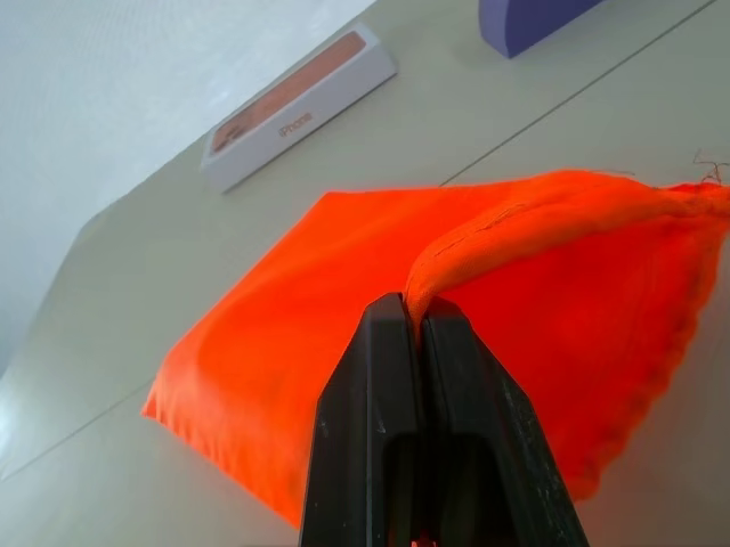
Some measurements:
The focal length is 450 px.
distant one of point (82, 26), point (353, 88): Point (82, 26).
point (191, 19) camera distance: 564 mm.
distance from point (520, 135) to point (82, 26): 607 mm.
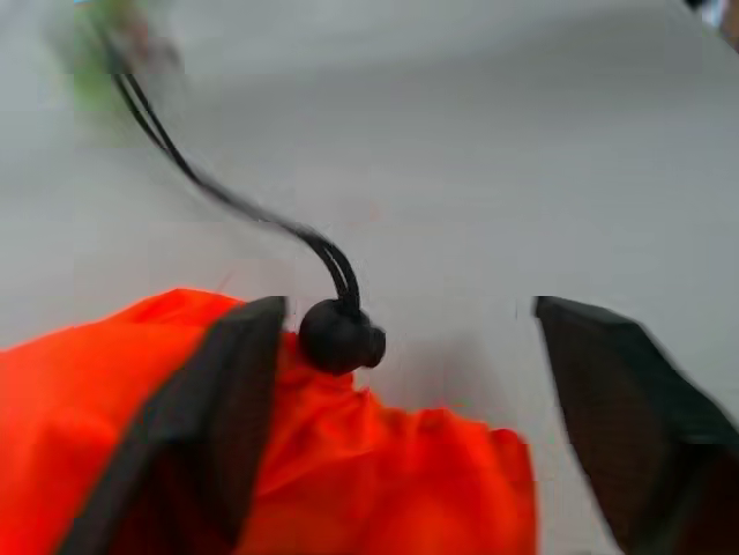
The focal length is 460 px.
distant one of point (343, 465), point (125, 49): Point (125, 49).
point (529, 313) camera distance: 104 mm.
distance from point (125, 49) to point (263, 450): 196 mm.
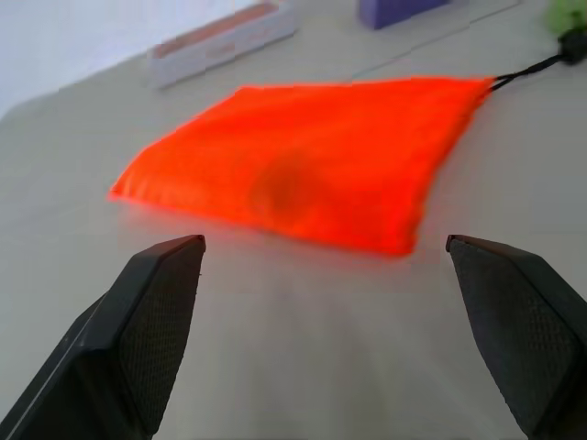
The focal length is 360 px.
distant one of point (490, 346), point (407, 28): Point (407, 28).
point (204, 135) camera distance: 246 mm.
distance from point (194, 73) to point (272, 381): 389 mm.
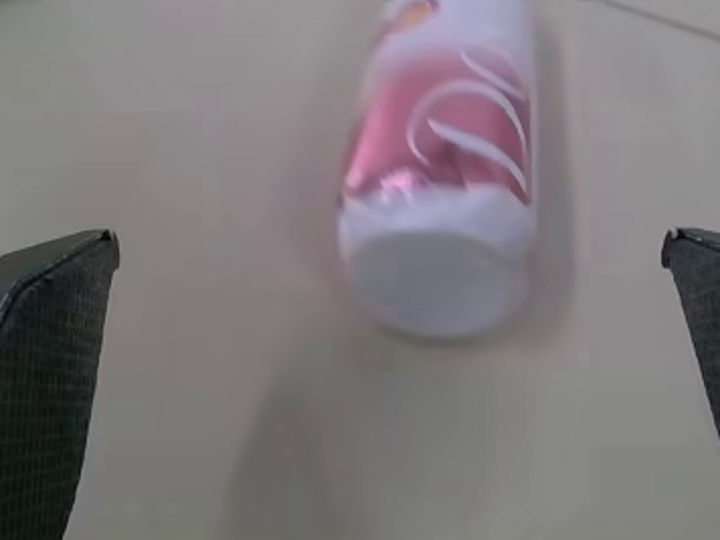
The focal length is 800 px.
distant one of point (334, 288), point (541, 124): Point (541, 124).
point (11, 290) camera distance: 71 mm.
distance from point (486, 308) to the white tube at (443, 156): 29 mm.
